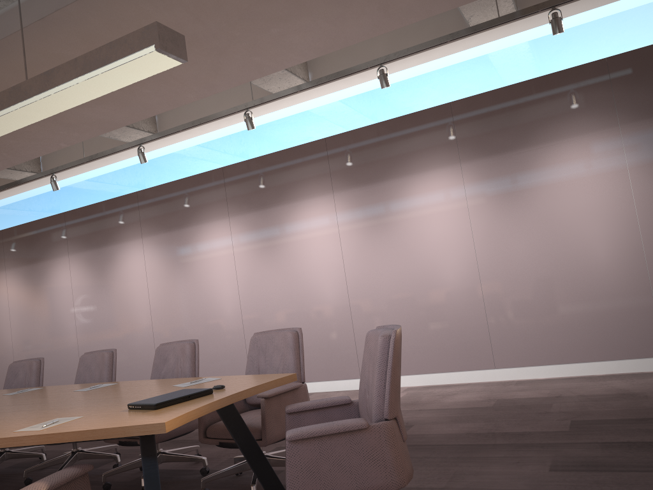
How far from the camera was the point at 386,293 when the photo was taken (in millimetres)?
6498

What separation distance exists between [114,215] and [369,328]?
4.34 meters

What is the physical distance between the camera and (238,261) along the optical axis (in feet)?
24.4

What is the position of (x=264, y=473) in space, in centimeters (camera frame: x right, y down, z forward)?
(-32, 118, 294)

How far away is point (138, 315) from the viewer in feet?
26.9

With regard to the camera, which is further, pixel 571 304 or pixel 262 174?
pixel 262 174

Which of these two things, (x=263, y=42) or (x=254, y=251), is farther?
(x=254, y=251)

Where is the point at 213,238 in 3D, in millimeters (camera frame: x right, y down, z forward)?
(-1514, -82, 7608)

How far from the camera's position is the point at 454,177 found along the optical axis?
617 cm

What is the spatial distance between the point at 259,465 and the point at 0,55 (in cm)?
325

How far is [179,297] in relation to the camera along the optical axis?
785cm

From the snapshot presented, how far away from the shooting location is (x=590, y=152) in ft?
18.3

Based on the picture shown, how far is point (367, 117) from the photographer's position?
7.00 meters

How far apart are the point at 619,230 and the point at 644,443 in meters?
2.65

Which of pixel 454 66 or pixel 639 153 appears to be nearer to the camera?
pixel 639 153

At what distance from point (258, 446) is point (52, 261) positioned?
7.33m

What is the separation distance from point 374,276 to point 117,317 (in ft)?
13.6

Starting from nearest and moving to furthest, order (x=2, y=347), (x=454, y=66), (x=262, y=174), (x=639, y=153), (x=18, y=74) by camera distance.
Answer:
(x=18, y=74) < (x=639, y=153) < (x=454, y=66) < (x=262, y=174) < (x=2, y=347)

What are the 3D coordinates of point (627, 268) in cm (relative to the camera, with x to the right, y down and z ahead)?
(288, 22, 542)

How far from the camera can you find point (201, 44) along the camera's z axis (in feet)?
13.7

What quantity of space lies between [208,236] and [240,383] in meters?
4.94

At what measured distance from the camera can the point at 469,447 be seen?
3.78 metres

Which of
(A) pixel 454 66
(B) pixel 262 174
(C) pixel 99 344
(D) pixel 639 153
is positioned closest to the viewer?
(D) pixel 639 153
